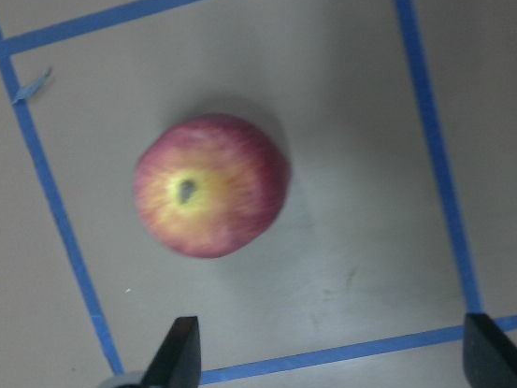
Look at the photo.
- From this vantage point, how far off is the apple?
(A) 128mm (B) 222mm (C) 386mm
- B
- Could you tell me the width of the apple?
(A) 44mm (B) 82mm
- B
